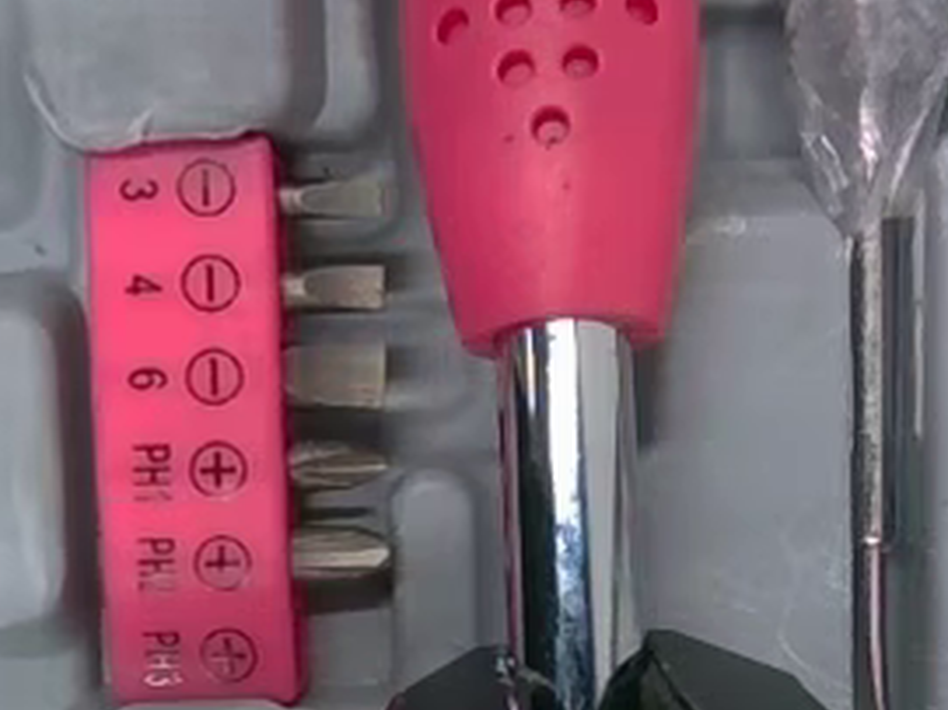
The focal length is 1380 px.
<question>Please work out how wide the pink bit strip is. Tell me briefly.</question>
<answer>0.017 m or so.</answer>
<question>distance camera the pink bit strip
Tell me briefly.</question>
<answer>That's 0.119 m.</answer>
<question>Estimate the actual length of the pink bit strip. Tell me briefly.</question>
<answer>0.048 m or so.</answer>
